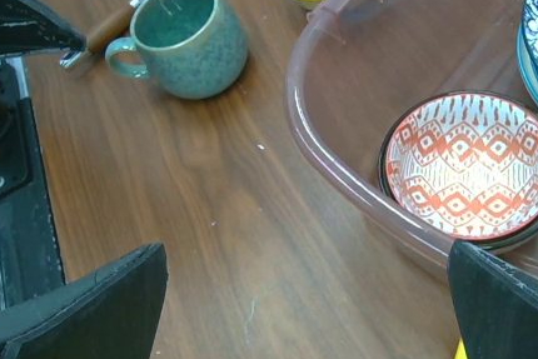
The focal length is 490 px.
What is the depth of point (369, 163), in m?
0.446
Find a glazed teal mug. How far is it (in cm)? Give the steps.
Location: (213, 41)
Edge pixels: (137, 9), (233, 80)
Size in the image = √((233 − 137)² + (80 − 9)²) = 119 px
Real size ≈ 11.9 cm
Distance = focal length × real size ÷ size in the image = 490 × 11.9 ÷ 119 = 49.0 cm
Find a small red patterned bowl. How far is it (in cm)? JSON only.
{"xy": [471, 164], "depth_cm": 39.5}
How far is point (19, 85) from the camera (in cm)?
60.4
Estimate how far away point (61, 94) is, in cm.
58.7
